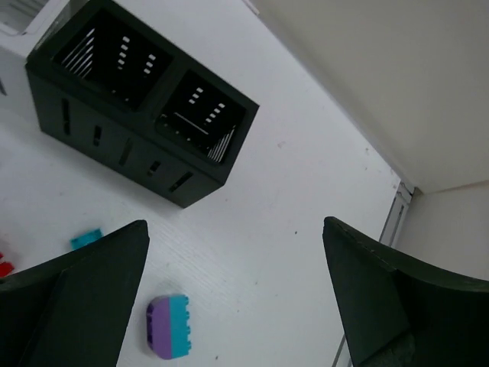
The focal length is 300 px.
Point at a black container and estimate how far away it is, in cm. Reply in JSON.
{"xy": [115, 146], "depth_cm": 30.2}
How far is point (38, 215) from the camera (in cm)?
31.9
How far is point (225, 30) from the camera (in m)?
0.517
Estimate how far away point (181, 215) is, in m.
0.396
